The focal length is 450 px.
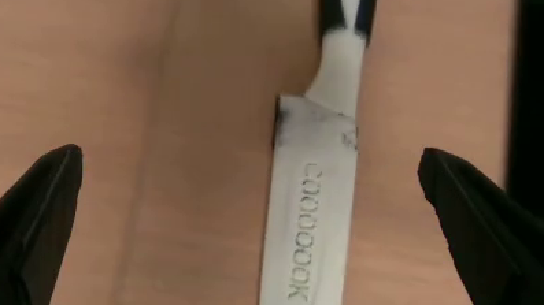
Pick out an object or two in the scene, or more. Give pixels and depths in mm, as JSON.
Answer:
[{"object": "knife", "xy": [313, 266], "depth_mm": 232}]

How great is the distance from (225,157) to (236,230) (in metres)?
0.042

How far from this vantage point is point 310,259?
233 millimetres

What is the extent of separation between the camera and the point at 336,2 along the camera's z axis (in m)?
0.264

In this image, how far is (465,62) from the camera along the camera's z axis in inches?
11.22

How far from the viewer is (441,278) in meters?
0.253

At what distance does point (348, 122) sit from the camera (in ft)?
0.824

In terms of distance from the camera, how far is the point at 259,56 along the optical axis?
10.70 inches

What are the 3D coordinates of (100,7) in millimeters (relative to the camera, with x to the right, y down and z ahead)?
(-105, -89, 266)

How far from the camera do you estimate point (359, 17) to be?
0.262 metres

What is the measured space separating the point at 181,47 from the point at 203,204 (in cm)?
9.6

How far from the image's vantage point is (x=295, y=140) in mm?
247

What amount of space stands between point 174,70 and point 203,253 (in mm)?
109

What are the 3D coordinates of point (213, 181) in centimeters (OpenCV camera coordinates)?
(-3.4, 1.7, 25.1)
